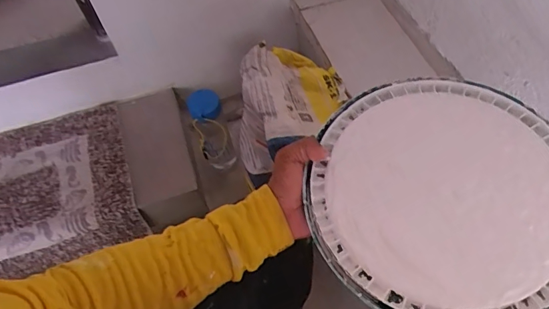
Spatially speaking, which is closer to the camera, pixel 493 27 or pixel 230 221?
pixel 230 221

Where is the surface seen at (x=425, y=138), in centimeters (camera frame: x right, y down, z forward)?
(17.9, -1.9, 50.1)

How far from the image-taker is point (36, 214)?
923 millimetres

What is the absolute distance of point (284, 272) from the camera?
504mm

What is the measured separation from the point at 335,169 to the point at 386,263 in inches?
4.84

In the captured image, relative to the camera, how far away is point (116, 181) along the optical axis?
3.084ft

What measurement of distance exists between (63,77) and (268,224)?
2.500 feet

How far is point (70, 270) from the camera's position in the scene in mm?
423

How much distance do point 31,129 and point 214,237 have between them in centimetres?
81.9

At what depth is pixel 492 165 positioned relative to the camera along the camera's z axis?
18.54 inches

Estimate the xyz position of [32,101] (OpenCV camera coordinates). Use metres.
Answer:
(-0.552, -0.121, 1.040)

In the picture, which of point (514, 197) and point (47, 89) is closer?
point (514, 197)

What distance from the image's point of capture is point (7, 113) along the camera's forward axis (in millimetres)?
1053

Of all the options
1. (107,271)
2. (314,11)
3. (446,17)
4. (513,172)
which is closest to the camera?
(107,271)

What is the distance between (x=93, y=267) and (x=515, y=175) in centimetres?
44.9

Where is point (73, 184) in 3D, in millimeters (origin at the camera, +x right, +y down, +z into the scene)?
(-427, 66, 954)

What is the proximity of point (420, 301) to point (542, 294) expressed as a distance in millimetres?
120

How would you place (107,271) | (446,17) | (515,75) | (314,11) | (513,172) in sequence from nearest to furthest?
(107,271) → (513,172) → (515,75) → (446,17) → (314,11)

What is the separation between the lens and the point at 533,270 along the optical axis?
1.326ft

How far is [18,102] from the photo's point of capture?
3.399ft

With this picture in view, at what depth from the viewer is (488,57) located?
0.712 m

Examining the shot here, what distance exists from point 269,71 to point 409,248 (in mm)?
453

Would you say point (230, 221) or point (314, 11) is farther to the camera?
point (314, 11)
